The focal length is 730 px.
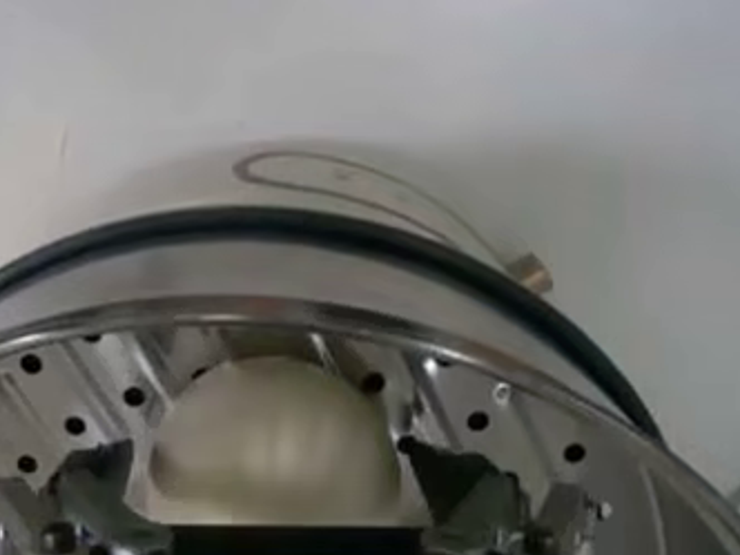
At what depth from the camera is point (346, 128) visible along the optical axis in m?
0.347

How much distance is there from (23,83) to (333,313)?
9.22 inches

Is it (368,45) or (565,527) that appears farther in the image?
(368,45)

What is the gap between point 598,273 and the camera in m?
0.387

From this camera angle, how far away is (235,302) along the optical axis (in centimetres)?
17.0

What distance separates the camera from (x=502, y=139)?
359 mm

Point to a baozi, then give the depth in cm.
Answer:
[264, 429], 22.0 cm

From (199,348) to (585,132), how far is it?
8.76 inches

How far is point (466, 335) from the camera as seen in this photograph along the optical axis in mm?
180

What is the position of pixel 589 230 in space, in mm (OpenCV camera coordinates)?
(104, -23, 380)

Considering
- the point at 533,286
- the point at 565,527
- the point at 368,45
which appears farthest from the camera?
the point at 533,286

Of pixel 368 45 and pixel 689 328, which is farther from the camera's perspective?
pixel 689 328

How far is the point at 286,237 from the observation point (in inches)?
8.32

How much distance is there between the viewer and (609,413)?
179 millimetres

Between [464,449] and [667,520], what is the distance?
66 mm

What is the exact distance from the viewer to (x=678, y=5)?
0.349 m

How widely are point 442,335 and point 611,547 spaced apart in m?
0.130

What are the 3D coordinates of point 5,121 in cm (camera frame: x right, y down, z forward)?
(-17.3, -7.5, 32.4)
